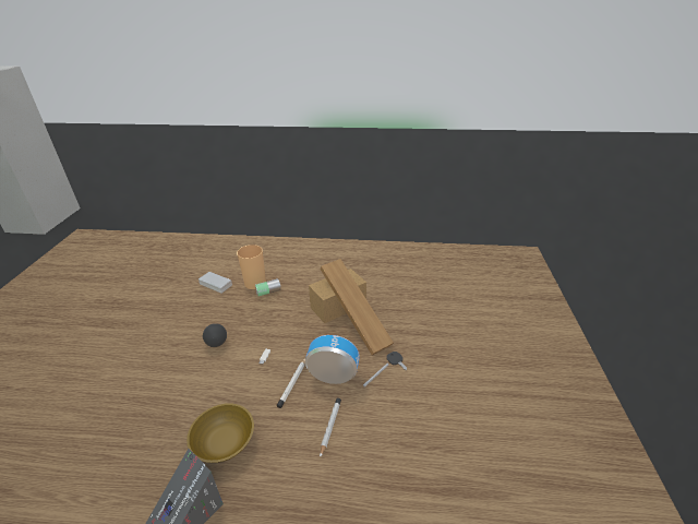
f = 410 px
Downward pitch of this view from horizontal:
34 degrees
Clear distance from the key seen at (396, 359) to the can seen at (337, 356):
0.065 metres
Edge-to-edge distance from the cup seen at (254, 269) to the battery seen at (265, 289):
0.008 metres
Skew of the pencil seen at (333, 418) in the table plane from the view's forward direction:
15 degrees
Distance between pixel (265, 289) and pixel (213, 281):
0.125 metres
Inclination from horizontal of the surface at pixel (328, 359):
90 degrees
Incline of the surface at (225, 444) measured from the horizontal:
0 degrees
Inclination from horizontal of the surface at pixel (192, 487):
40 degrees
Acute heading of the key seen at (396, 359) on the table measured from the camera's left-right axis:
57 degrees
